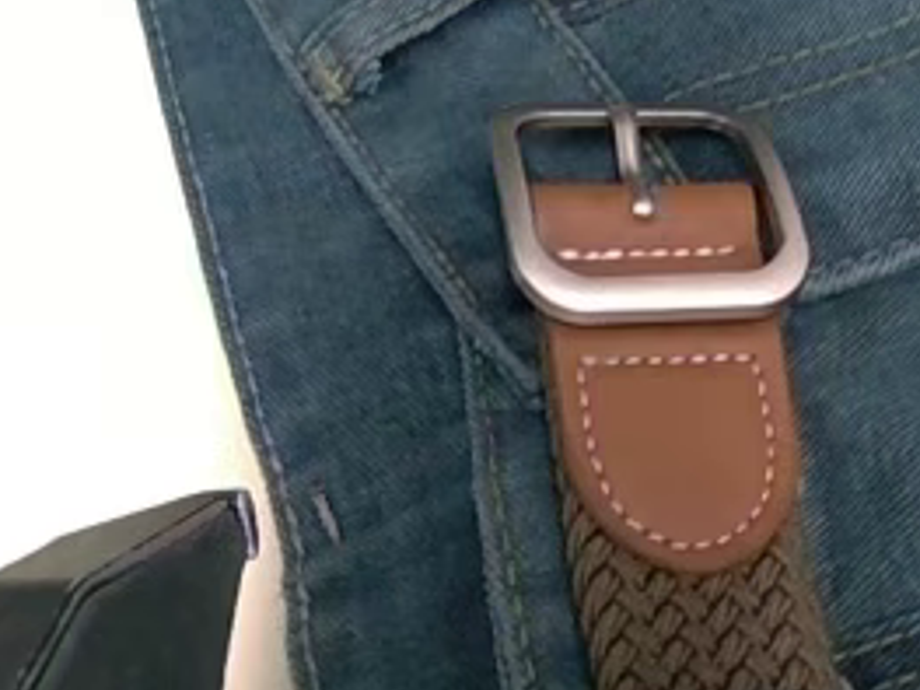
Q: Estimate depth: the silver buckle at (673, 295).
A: 18.5 centimetres.
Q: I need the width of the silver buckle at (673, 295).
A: 4.1 centimetres.
